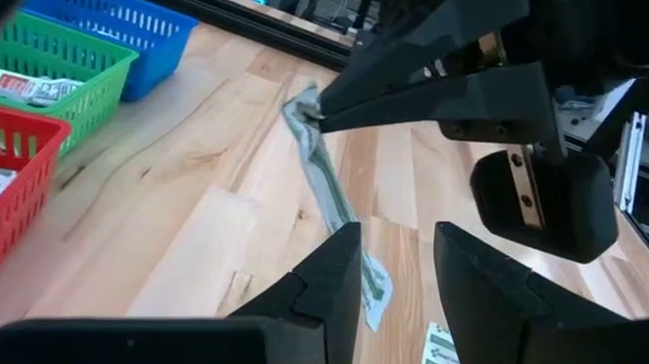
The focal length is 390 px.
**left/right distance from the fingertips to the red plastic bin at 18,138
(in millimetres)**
The lateral offset of the red plastic bin at 18,138 from the gripper fingertips is 200 millimetres left.

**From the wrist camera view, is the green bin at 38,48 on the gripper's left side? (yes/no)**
Yes.

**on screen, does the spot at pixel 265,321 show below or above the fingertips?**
The spot at pixel 265,321 appears below the fingertips in the image.

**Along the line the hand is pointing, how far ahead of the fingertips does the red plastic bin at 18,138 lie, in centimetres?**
Ignoring sideways offset, the red plastic bin at 18,138 is ahead of the fingertips along the tool axis by 10.9 centimetres.

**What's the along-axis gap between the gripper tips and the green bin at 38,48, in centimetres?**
Looking down the gripper's axis, the fingertips are behind the green bin at 38,48 by 21.7 centimetres.

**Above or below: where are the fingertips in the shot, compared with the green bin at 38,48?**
The fingertips appear below the green bin at 38,48 in the shot.

